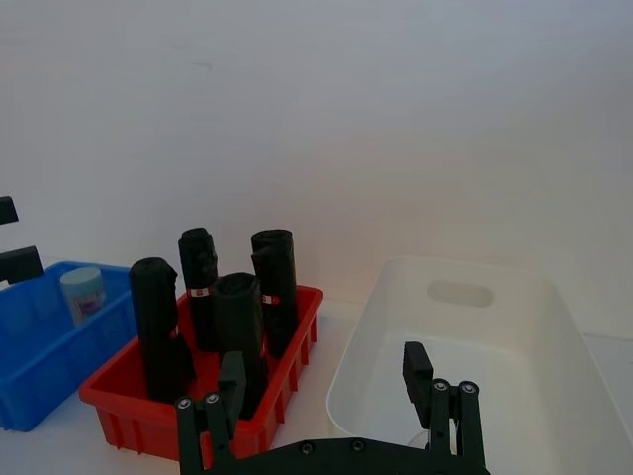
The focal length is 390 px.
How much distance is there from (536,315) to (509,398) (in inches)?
3.93

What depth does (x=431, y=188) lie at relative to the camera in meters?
0.52

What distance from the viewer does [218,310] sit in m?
0.33

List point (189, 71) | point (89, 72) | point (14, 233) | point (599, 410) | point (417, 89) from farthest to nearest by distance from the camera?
point (14, 233), point (89, 72), point (189, 71), point (417, 89), point (599, 410)

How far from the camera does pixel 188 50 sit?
54.1cm

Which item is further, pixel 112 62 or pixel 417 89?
pixel 112 62

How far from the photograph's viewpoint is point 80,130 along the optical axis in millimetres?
637

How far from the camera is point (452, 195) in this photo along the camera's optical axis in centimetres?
51.1

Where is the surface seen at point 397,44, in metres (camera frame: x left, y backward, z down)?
(-0.098, -0.464, -0.232)

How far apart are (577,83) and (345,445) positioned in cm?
48.1

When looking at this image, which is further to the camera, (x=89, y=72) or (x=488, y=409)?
(x=89, y=72)

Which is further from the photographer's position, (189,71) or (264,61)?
(189,71)

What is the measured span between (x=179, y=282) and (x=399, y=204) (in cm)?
40.9

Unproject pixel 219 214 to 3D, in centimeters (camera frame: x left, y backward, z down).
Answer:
(15.4, -62.5, -3.8)

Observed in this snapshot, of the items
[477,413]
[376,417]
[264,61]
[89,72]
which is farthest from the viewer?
[89,72]

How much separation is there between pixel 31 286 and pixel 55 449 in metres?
0.26

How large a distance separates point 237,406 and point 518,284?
406 millimetres

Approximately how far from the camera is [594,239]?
0.48m

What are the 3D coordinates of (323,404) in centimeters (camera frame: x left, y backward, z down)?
(-1.0, -42.5, 18.2)

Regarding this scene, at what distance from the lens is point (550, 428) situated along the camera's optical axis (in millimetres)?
361

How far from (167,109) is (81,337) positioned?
34.2 centimetres

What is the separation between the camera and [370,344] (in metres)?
0.44

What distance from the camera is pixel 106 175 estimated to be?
65.7cm
